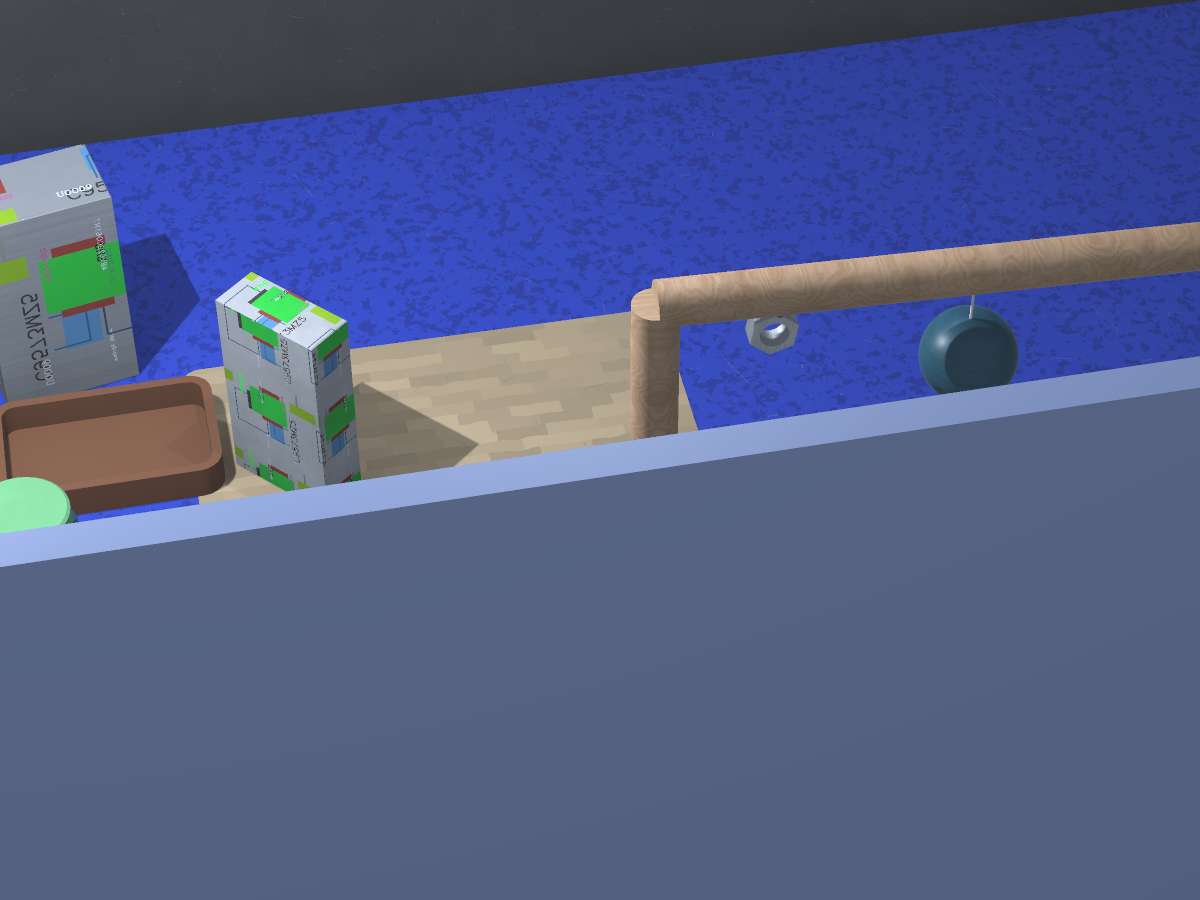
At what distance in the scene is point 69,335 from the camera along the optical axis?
2078 millimetres

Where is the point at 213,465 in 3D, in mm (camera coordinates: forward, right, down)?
(2024, -274, 11)

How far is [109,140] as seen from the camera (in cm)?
235.2

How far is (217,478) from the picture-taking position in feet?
6.676

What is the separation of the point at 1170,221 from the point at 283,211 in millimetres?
703

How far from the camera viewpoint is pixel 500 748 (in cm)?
136.3

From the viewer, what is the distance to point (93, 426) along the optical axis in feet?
6.842

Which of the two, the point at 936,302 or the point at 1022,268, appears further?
the point at 936,302

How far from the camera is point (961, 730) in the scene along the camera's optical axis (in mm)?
1427

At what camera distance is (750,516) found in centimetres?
128.8

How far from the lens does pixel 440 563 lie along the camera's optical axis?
126.7cm

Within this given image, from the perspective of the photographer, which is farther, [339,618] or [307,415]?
[307,415]

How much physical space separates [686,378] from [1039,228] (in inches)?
13.03

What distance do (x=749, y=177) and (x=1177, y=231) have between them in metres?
0.748

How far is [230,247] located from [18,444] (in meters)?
0.262

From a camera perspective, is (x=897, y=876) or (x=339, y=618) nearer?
(x=339, y=618)

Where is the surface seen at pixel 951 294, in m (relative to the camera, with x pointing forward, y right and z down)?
(1.572, 0.194, -0.086)
